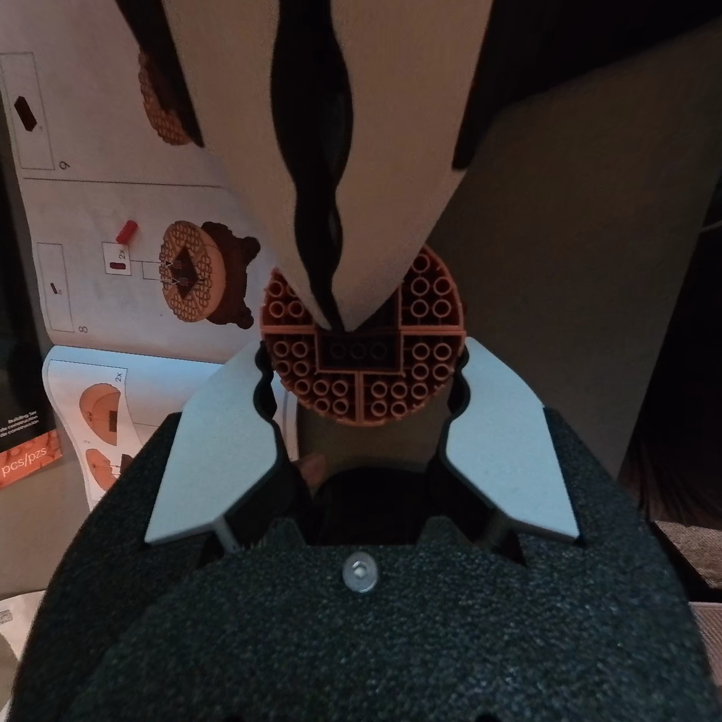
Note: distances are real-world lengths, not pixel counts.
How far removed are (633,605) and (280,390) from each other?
0.17m

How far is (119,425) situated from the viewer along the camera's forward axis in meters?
0.21

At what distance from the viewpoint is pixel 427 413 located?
0.600 feet

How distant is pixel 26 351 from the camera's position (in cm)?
20.3

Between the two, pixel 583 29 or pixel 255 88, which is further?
pixel 583 29

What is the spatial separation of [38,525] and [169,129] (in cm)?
32.7

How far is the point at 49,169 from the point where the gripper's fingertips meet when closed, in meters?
0.21

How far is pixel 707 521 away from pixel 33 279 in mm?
558

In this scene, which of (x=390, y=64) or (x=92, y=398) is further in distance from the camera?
(x=92, y=398)

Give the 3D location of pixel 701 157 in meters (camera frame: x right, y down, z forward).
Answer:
(0.150, -0.090, 0.133)

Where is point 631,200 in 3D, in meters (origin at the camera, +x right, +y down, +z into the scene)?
(0.126, -0.075, 0.141)

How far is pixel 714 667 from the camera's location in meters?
0.28

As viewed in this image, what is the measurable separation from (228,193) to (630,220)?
0.20 metres

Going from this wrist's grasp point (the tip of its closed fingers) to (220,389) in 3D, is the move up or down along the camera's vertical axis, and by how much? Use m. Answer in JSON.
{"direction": "down", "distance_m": 0.018}

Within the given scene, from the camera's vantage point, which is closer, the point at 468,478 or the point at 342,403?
the point at 468,478

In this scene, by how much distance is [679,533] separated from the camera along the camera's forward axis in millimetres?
881

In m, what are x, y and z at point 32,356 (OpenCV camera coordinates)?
(-0.224, -0.003, 0.207)

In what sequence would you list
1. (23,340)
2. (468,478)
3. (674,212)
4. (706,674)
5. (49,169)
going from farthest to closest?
1. (23,340)
2. (49,169)
3. (674,212)
4. (468,478)
5. (706,674)

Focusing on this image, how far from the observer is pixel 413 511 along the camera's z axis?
18.7 cm

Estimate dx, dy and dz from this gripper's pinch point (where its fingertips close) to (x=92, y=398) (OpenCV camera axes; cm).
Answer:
(-17.8, 3.3, 5.7)

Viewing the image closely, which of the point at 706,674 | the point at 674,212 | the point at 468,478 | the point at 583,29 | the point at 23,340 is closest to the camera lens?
the point at 706,674

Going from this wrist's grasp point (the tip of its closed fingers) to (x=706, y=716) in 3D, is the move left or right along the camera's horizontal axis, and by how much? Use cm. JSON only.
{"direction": "right", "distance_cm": 4.4}

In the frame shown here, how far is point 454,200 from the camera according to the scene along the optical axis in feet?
0.50

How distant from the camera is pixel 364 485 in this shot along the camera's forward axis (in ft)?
0.63

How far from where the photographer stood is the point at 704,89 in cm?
12.7

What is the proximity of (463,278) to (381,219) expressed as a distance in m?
0.10
